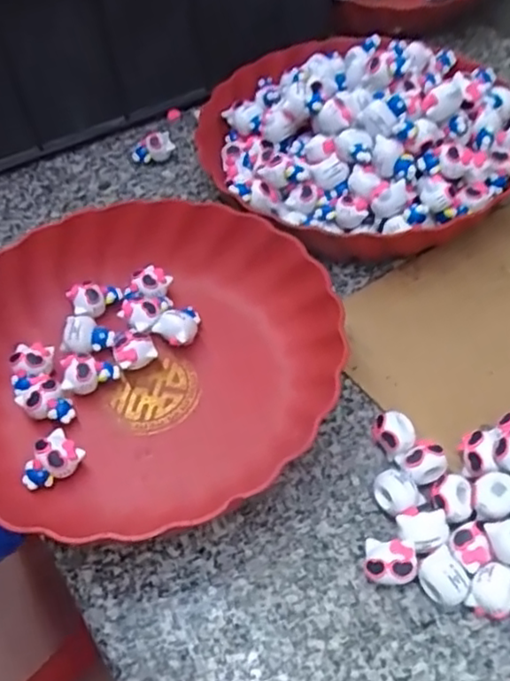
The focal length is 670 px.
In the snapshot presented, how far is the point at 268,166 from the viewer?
48.2 centimetres

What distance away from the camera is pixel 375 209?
1.464 feet

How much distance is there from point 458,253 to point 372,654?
280mm

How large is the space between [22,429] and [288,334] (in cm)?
18.0

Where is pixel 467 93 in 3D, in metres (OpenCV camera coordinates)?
(0.142, -0.165, 0.456)

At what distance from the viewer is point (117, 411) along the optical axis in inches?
16.43

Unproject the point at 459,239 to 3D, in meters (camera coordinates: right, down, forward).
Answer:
(0.148, -0.072, 0.486)

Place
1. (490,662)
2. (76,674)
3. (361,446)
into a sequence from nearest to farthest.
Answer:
(490,662) < (361,446) < (76,674)

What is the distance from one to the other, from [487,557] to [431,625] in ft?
0.145

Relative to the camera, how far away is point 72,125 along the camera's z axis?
0.590 meters

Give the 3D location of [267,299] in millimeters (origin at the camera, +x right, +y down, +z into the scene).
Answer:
(9, -28, 464)

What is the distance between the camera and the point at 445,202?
44.0 centimetres

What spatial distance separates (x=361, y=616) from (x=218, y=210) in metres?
0.279

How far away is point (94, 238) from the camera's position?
0.471 meters

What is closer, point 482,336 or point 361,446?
point 361,446

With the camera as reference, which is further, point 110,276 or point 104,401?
point 110,276

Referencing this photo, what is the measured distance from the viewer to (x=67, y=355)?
0.432 metres

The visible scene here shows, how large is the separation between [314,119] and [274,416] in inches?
8.56

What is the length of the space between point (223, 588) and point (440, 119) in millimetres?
325

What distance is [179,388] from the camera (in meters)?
0.428

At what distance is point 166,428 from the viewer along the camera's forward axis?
0.409 metres

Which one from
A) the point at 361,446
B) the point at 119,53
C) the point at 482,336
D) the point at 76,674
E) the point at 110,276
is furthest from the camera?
the point at 76,674

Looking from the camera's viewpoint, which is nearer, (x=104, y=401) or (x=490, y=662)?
(x=490, y=662)
